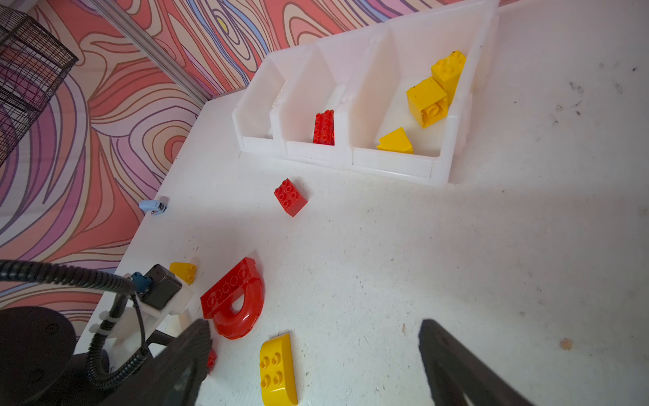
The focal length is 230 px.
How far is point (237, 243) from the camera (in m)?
0.392
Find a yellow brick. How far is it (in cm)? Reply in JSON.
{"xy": [427, 96], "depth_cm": 27.3}
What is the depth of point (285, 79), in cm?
48.1
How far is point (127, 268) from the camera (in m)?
0.553
